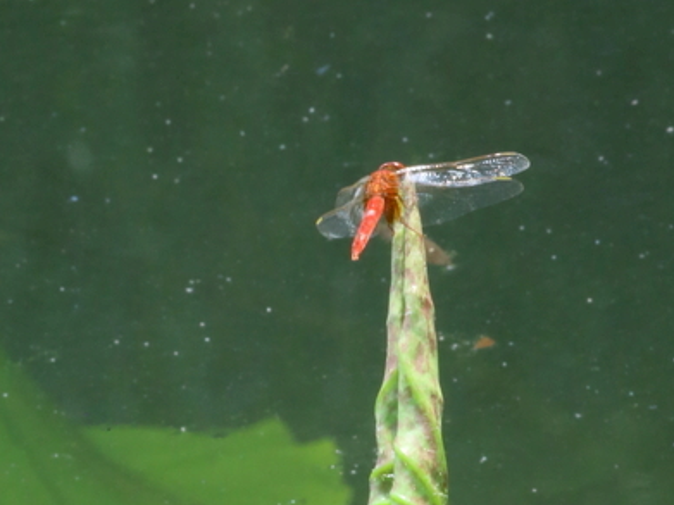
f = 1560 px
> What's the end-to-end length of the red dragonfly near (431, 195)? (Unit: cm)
6.2cm.
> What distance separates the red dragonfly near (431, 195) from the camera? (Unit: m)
0.445m.
